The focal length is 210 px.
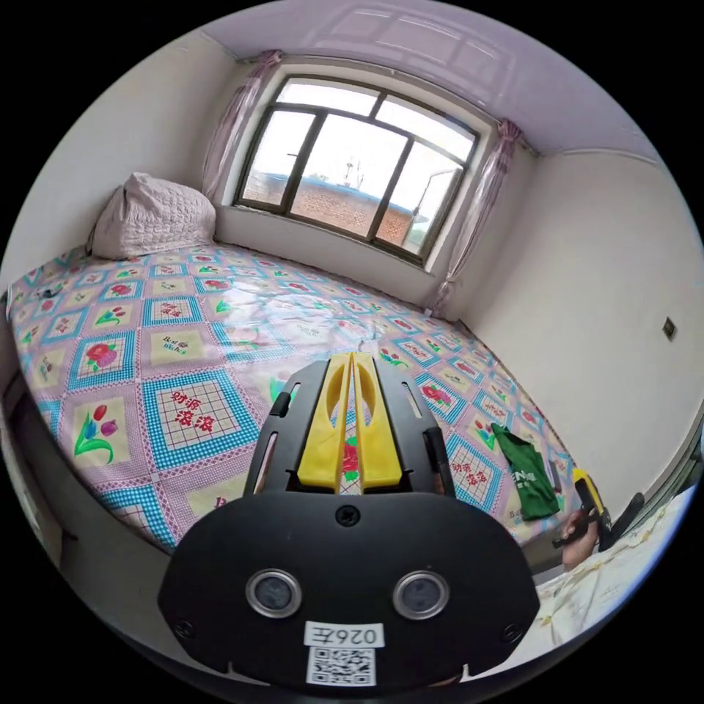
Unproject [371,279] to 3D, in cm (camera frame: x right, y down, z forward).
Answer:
(15.9, -84.8, 215.5)

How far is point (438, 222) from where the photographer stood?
1967 millimetres

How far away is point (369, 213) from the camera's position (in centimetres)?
202.8

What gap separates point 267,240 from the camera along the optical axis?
1.946m

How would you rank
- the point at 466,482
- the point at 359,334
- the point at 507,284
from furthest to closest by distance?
1. the point at 507,284
2. the point at 359,334
3. the point at 466,482

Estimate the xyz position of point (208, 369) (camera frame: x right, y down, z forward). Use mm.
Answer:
(-462, 35, 551)

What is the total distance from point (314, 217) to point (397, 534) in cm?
266.4

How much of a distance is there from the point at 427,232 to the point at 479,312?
3.634 ft

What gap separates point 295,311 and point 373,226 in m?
1.648

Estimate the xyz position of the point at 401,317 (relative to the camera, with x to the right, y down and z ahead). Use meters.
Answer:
(0.380, -0.347, 1.720)

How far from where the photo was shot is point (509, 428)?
89.3cm

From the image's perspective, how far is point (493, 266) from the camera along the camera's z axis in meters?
1.834

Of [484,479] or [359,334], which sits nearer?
[484,479]

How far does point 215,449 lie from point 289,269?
69.38 inches

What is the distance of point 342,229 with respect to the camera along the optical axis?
2.085m

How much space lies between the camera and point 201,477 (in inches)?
12.20

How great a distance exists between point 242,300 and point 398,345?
36.61 inches

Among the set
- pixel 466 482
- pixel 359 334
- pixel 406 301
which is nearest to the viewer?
pixel 466 482

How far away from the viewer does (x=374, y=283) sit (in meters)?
2.176

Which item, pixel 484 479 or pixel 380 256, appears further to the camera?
pixel 380 256

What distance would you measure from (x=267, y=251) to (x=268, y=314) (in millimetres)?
1529

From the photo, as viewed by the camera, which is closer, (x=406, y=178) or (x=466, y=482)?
(x=466, y=482)

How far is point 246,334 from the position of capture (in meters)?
0.766
